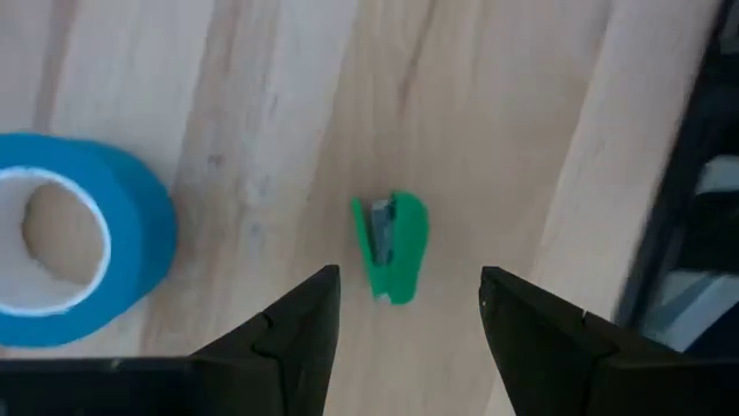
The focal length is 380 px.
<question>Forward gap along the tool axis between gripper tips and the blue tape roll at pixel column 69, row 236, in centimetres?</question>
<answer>About 2.2 cm.</answer>
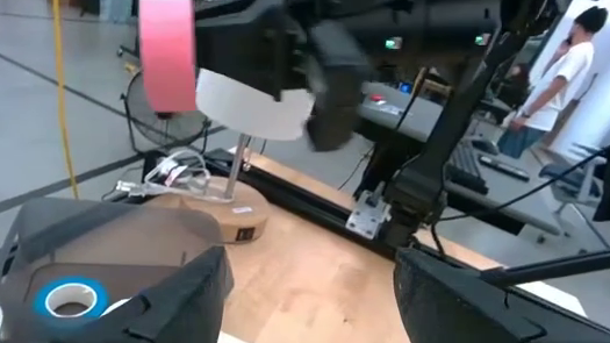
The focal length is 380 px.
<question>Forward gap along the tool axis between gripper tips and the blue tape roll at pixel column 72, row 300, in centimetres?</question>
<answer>About 20.7 cm.</answer>
